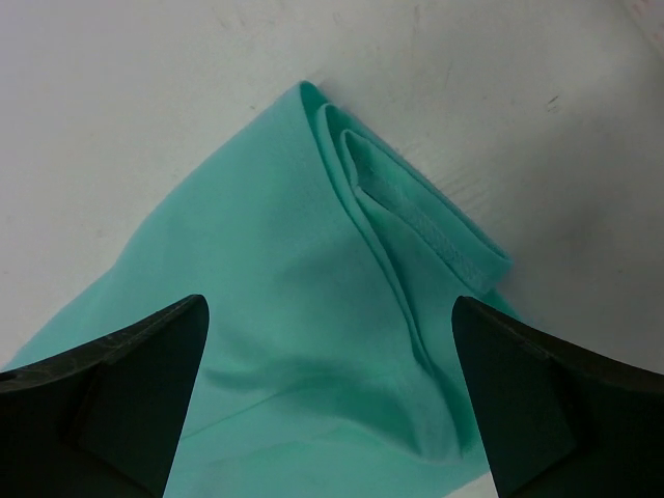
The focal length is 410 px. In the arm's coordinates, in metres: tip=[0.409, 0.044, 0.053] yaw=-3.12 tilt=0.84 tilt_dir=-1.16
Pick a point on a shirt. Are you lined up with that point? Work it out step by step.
Shirt: pixel (269, 260)
Where the gripper would land if lowered vertically: (359, 279)
Offset right in the image ≈ -0.046 m
Offset up in the image ≈ 0.006 m
Image right, in the arm's axes = (cos(yaw), sin(yaw)) = (cos(-3.12), sin(-3.12)) = (-1.000, -0.022)
Image up, in the arm's axes = (-sin(yaw), cos(yaw)) = (0.022, -1.000)
Move = offset right * image right + offset up * image up = -0.046 * (-1.000, -0.022) + 0.006 * (0.022, -1.000) = (0.046, -0.005) m
Target = tip + move = (0.409, 0.044) + (0.046, -0.005) = (0.455, 0.039) m
Length of the move = sqrt(0.046^2 + (-0.005)^2) = 0.046 m
Lined up (within 0.02 m)? 0.046 >= 0.02, so no
